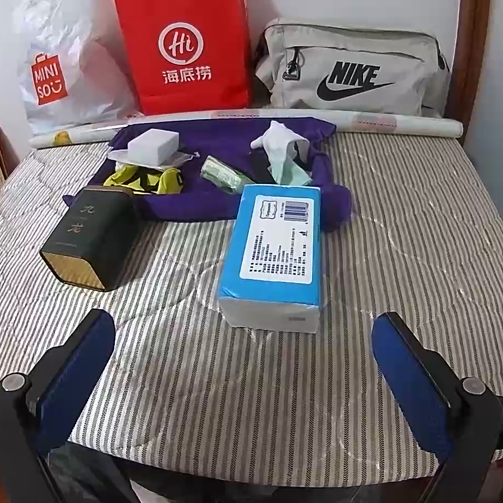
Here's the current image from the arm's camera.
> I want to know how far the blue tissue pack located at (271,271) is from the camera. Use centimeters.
29.5 cm
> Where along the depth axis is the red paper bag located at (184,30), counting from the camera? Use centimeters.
53.0 cm
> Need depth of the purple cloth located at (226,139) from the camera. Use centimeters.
56.1 cm
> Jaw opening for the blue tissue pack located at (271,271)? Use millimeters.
88 mm
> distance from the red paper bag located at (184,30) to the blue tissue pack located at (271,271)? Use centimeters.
47.3 cm
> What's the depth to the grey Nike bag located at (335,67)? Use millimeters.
531 mm
